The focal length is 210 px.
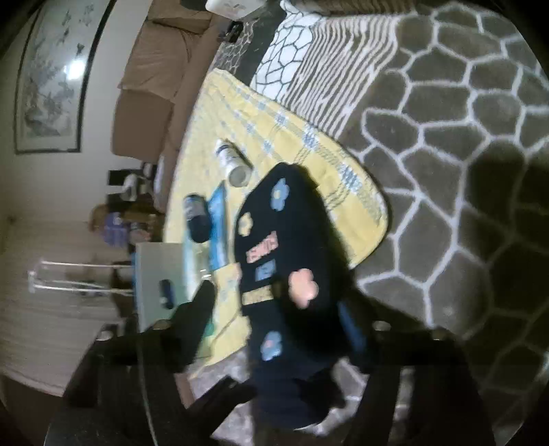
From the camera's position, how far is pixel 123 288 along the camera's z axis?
4.506 ft

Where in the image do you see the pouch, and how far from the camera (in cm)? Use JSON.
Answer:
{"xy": [285, 240], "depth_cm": 15.6}

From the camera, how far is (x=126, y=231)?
5.776 ft

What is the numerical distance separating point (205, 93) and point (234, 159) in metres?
0.391

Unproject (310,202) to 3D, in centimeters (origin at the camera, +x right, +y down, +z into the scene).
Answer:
(2.7, -1.6, 13.7)

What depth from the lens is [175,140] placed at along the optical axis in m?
1.008

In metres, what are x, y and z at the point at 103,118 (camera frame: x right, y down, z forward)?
(-1.434, -0.941, 1.210)

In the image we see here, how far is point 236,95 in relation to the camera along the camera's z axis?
28.5cm

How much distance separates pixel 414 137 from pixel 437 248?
0.197 ft

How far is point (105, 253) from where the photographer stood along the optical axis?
170.2 cm

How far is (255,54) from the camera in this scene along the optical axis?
24.4 cm

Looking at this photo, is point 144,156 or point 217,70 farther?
point 144,156

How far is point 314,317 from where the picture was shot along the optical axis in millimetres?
125

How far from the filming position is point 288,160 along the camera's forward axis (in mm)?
177

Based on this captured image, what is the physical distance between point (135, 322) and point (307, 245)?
59.10 inches

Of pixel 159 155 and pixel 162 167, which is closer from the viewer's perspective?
pixel 162 167

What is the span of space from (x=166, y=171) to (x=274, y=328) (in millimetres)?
1223

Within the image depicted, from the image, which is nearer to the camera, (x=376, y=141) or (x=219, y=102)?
(x=376, y=141)
